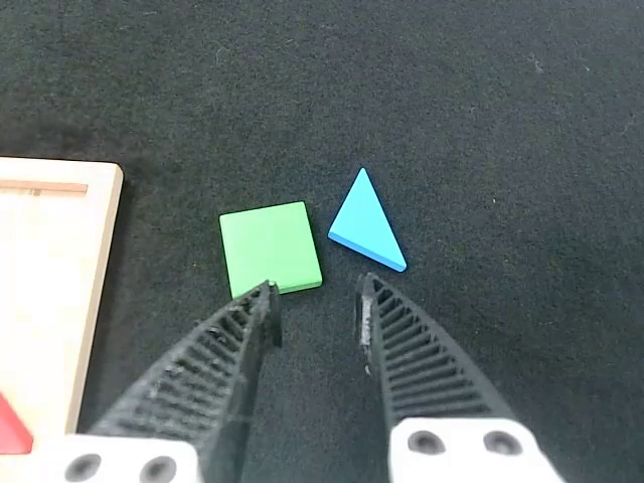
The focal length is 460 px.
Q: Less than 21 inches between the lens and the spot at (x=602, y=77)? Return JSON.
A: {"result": true}
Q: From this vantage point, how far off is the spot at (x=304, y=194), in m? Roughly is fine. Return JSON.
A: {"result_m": 0.20}
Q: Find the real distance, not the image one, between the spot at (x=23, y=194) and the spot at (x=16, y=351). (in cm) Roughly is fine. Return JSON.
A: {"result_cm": 7}
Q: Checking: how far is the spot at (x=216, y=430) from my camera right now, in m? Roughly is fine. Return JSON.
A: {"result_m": 0.08}
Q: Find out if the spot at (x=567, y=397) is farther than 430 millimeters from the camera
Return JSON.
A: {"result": false}
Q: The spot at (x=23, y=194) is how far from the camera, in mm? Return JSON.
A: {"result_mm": 193}
